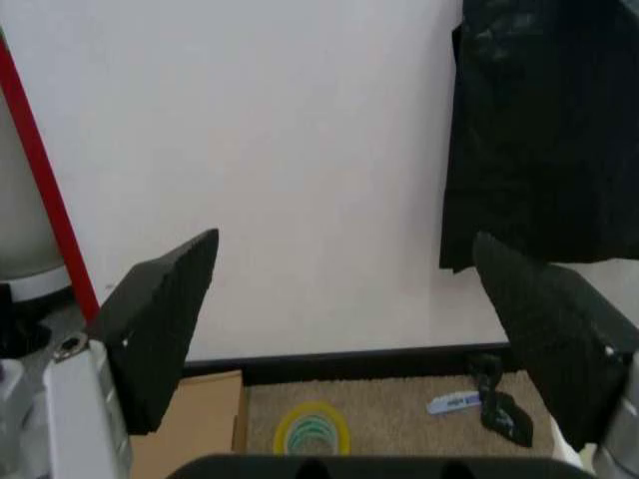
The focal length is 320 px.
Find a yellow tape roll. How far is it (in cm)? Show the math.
Pixel: (318, 419)
Edge pixels: (278, 427), (347, 428)
Span in the image = sqrt((347 - 278)^2 + (428 - 427)^2) = 69 px
Actual span ≈ 11.4 cm
Depth = focal length * actual span / span in the image = 320 * 11.4 / 69 = 52.9 cm
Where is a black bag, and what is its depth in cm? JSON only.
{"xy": [544, 159], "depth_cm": 46.3}
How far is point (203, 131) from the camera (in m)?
0.485
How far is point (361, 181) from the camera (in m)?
0.512
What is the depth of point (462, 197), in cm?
46.8
